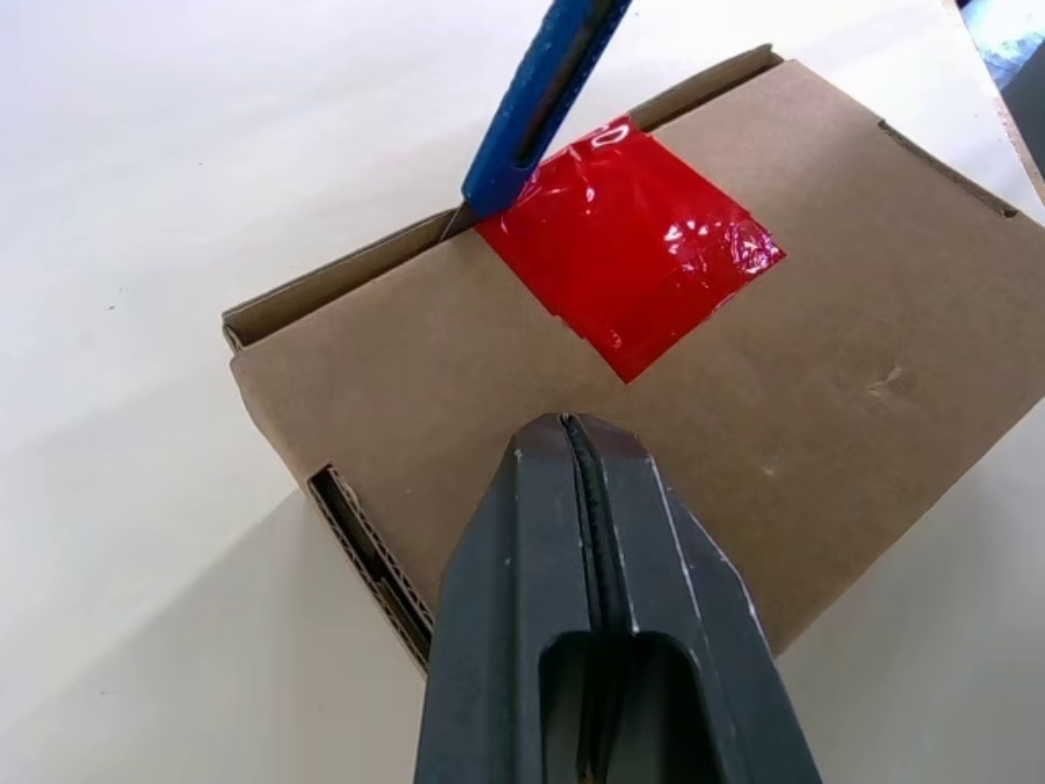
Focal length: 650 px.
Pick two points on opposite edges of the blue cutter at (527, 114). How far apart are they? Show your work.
Actual size ≈ 1.1 cm
Opposite edges: (502, 100), (556, 131)
Size in pixels = √((556 - 502)² + (131 - 100)²) = 62 px
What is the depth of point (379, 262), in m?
0.13
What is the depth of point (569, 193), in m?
0.13
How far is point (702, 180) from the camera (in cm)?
13.8
